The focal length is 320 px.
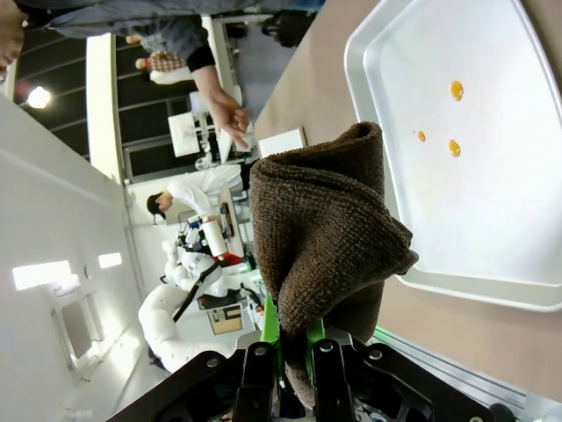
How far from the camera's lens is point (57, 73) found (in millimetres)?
4577

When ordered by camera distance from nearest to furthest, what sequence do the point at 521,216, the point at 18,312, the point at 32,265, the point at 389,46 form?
1. the point at 521,216
2. the point at 389,46
3. the point at 18,312
4. the point at 32,265

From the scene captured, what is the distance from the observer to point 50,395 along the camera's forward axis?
162.9 centimetres

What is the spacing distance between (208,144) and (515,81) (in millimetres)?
5197

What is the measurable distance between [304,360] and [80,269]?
3.646m

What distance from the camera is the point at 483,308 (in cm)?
30.4

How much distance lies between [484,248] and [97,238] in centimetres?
441.0

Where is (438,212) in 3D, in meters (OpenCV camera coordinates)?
(0.191, -0.005, 0.357)

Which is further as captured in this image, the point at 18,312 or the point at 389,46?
the point at 18,312

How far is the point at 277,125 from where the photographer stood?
2.991 feet

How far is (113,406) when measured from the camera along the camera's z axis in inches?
99.62

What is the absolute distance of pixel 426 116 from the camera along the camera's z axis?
1.113ft

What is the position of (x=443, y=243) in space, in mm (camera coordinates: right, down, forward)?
(199, 33, 359)

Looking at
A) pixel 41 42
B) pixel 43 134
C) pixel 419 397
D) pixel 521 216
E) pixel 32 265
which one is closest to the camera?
pixel 419 397

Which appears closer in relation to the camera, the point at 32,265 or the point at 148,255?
the point at 32,265

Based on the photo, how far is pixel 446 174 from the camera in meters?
0.330

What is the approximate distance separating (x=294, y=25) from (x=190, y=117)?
3.387 meters

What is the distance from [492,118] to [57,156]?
384.0cm

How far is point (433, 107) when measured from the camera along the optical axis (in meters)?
0.323

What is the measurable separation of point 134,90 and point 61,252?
4.056 metres

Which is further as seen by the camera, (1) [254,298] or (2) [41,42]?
(2) [41,42]

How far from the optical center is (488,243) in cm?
28.7

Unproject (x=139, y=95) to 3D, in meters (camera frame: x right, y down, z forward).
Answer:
(-2.756, -2.356, 5.504)
